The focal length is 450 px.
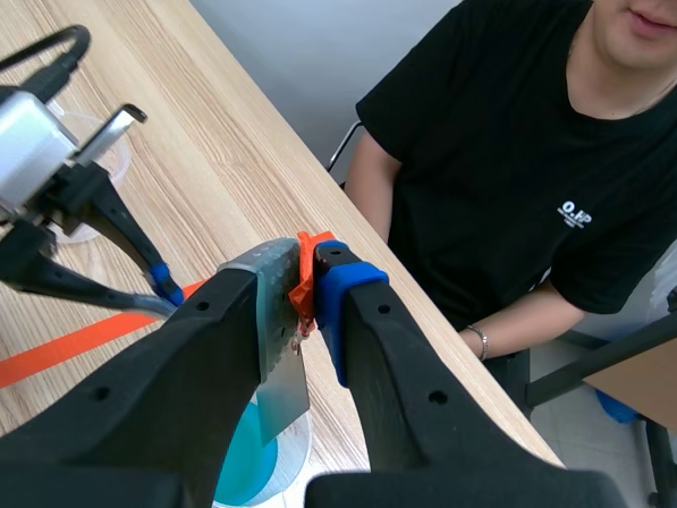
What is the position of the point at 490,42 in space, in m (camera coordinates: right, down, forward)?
(0.203, -0.283, 0.580)

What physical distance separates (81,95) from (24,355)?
31.1cm

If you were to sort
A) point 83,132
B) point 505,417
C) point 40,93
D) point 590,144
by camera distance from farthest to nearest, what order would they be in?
point 590,144, point 505,417, point 83,132, point 40,93

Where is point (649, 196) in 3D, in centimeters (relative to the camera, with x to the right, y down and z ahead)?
(42.0, -7.7, 58.3)

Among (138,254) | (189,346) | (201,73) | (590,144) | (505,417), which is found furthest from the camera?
(201,73)

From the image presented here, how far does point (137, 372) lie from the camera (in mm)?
68

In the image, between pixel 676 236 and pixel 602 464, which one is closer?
pixel 676 236

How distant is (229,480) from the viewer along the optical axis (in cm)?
33.7

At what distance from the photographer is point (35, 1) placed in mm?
557

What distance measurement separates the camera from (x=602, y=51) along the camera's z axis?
49.3cm

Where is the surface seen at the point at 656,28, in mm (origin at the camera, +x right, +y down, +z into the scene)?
(314, -223, 422)

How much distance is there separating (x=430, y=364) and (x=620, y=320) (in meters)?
1.855

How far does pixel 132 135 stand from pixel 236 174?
0.122 meters

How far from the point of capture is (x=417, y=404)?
0.065 m

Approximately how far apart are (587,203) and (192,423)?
2.128 feet

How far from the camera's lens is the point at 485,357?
2.292ft

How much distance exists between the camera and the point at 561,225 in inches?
24.57

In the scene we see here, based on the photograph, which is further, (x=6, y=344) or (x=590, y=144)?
(x=590, y=144)

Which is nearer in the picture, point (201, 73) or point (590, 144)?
point (590, 144)

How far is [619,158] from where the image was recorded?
1.860 feet

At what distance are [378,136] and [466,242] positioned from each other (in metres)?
0.213

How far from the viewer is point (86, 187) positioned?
0.730ft

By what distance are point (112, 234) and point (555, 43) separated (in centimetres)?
56.6
